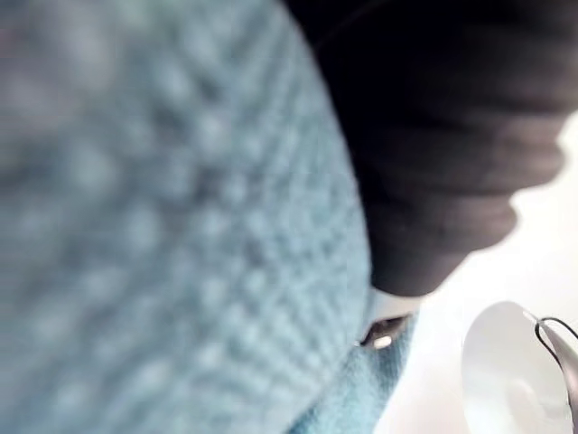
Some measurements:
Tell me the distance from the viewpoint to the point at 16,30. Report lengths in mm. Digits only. 49
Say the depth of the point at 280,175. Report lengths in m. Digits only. 0.060
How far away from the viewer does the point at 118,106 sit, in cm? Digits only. 6.0
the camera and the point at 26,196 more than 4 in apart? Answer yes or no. No
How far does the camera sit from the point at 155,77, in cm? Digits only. 6.3
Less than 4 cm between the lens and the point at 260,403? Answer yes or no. No
